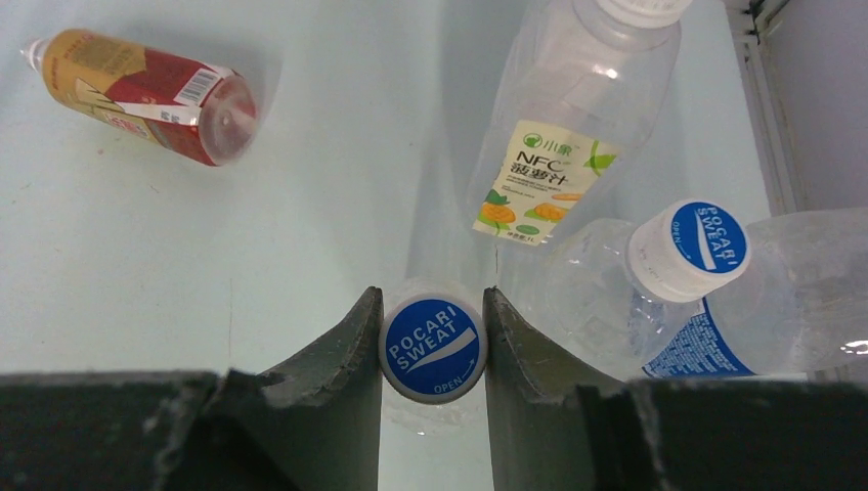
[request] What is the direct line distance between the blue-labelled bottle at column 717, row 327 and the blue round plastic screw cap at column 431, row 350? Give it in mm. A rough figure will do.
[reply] 158 mm
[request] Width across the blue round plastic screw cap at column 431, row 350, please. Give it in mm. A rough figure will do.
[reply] 26 mm
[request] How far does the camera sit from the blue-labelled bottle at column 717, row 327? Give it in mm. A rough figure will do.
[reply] 199 mm
